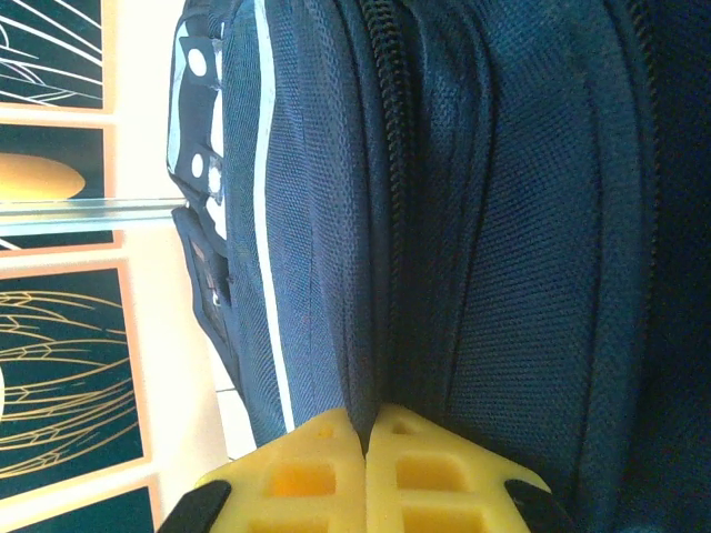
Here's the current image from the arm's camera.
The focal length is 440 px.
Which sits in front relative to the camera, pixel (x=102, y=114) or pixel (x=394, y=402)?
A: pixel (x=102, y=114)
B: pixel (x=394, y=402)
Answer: B
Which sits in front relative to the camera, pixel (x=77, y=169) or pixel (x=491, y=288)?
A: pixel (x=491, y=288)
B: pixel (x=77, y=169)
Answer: A
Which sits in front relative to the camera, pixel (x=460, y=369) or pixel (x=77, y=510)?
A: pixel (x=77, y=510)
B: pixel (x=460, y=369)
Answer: B
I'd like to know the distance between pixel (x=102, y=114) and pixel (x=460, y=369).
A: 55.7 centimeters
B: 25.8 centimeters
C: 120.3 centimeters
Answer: A
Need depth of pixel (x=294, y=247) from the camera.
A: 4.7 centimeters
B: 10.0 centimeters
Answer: B
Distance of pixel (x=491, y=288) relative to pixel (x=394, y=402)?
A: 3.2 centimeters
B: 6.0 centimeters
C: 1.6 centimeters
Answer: A
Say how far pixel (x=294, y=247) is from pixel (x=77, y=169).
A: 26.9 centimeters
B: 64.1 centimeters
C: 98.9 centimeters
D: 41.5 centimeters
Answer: B
